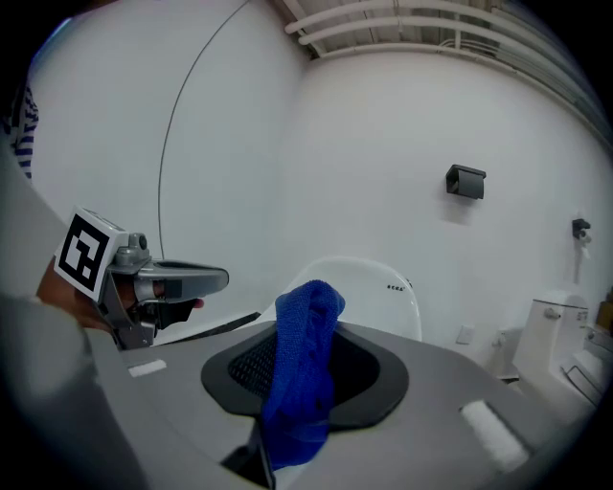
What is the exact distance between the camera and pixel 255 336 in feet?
0.244

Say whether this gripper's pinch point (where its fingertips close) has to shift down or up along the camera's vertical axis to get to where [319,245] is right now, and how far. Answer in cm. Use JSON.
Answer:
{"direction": "up", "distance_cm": 5.9}

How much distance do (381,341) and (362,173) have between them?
789 millimetres

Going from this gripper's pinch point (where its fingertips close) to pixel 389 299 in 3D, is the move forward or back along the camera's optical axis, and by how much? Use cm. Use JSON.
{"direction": "forward", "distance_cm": 25.6}

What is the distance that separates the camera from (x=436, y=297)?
1.688 feet

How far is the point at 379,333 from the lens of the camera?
0.076 meters

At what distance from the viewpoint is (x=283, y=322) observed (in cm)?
8.7

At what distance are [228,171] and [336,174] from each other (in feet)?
1.919

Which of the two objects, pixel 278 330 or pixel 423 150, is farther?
pixel 423 150

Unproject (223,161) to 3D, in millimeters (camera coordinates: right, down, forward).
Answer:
(-430, -442, 625)

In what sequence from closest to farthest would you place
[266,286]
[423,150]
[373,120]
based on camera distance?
[423,150], [373,120], [266,286]

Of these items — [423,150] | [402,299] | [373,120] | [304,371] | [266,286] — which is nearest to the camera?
[304,371]

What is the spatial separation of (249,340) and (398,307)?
0.407 m

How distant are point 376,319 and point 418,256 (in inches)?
15.99

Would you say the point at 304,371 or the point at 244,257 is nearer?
the point at 304,371

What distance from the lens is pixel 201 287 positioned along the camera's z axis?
140mm

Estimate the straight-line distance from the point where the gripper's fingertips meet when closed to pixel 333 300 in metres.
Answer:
0.031

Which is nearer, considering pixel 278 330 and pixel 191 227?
pixel 278 330

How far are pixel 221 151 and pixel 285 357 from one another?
0.874 metres

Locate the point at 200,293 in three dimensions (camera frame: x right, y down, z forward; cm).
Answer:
(-12.2, 5.4, 14.0)

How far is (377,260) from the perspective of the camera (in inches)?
25.50

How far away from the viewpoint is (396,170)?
0.601m

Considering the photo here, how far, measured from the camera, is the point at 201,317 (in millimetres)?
630

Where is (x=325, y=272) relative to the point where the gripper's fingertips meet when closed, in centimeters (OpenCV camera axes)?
(6.7, 3.2, 36.2)

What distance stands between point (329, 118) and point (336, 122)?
67mm

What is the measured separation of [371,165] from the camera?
65.7 centimetres

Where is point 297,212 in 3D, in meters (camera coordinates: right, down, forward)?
(-0.057, -0.203, 0.855)
